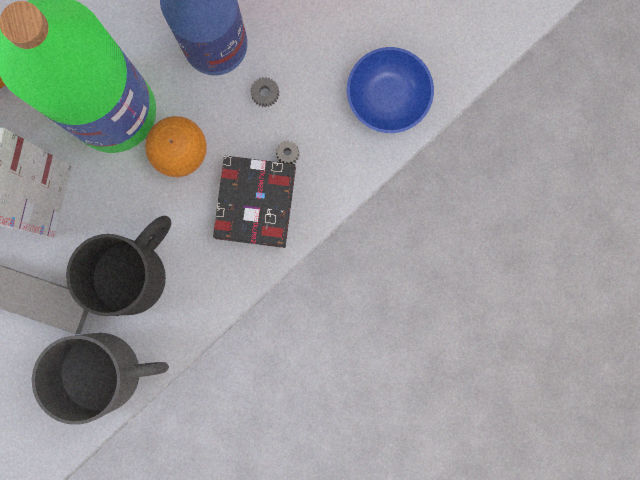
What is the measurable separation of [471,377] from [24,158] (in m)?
1.054

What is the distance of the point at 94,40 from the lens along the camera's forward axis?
0.762 metres

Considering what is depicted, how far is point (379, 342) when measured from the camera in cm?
172.4

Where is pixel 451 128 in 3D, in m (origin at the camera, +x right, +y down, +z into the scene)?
(0.230, -0.195, 1.749)

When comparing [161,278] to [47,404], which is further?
[161,278]

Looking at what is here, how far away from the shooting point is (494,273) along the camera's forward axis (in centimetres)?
173.2

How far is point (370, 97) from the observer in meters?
1.004

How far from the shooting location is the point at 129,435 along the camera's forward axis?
171.3cm

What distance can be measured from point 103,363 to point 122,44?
0.321m

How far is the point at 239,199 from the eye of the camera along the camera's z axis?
971mm

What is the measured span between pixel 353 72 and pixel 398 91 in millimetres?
53

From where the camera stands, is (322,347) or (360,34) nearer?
(360,34)

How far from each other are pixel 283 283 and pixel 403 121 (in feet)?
2.542

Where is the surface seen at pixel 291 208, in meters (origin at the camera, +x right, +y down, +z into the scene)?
(-0.029, -0.032, 1.000)

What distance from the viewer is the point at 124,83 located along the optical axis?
0.847 metres

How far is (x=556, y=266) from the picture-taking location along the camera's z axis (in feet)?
5.686
